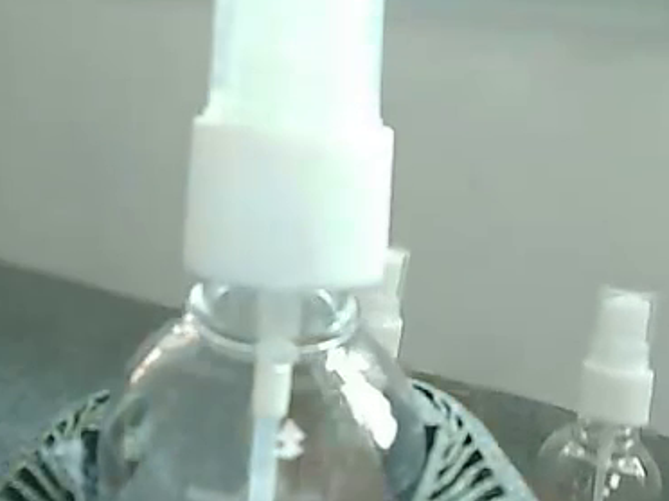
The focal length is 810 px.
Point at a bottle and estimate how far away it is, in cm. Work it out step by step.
Position in the image: (597, 474)
Opposite edges: (538, 458), (651, 458)
Span in the image = 651 - 538 = 113 px
Real span ≈ 3.6 cm
Distance = focal length * real span / span in the image = 810 * 3.6 / 113 = 25.8 cm
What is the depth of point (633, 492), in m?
0.266
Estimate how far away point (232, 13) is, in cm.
8.6
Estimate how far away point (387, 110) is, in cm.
46.3
